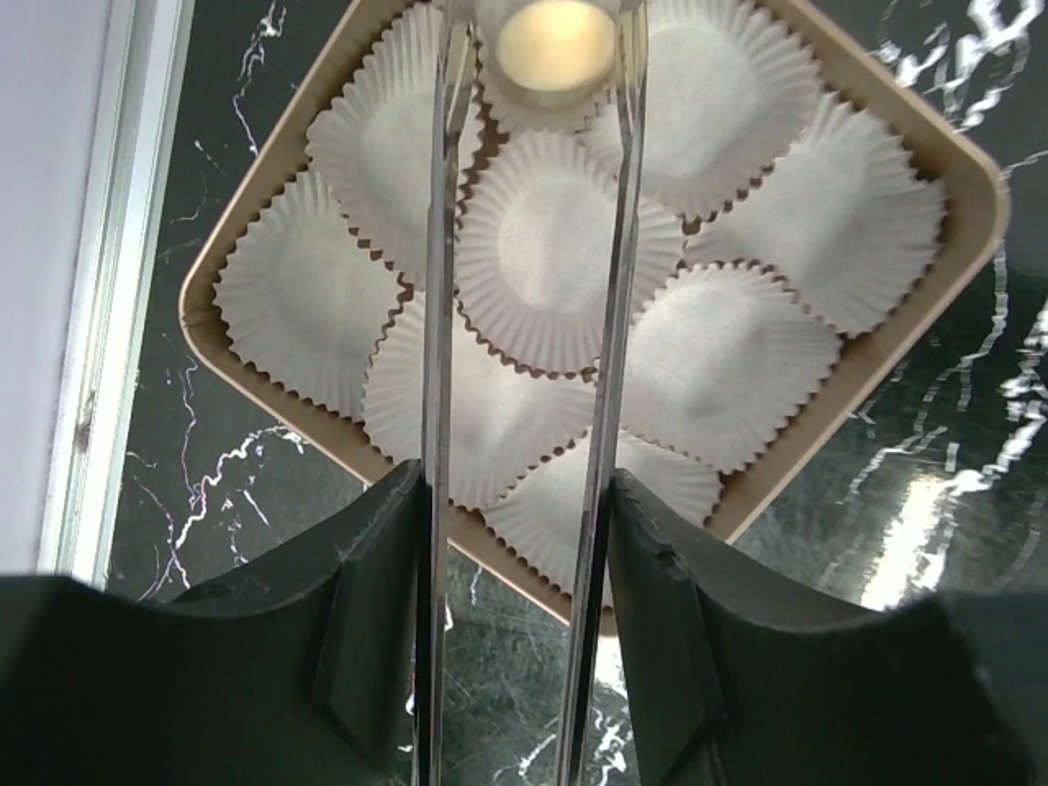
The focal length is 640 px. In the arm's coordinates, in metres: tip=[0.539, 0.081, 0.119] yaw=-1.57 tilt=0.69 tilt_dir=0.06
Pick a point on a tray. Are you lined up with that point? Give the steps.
Tray: at (976, 220)
Going straight down, the gripper lands at: (532, 414)
Offset right in the picture ≈ 0.129 m
Offset up in the picture ≈ 0.065 m
Picture right, in the arm's axes = (cos(yaw), sin(yaw)) = (cos(-1.57), sin(-1.57)) = (0.001, -1.000)
Picture up, in the arm's axes = (-sin(yaw), cos(yaw)) = (1.000, 0.001)
Move = offset right × picture right + offset up × picture up = 0.129 × (0.001, -1.000) + 0.065 × (1.000, 0.001) = (0.065, -0.129) m
Goal = tip + move = (0.539, 0.081) + (0.065, -0.129) = (0.604, -0.048) m
Distance to move = √(0.065² + (-0.129)²) = 0.144 m
Lined up (within 0.02 m)? 0.144 ≥ 0.02, so no
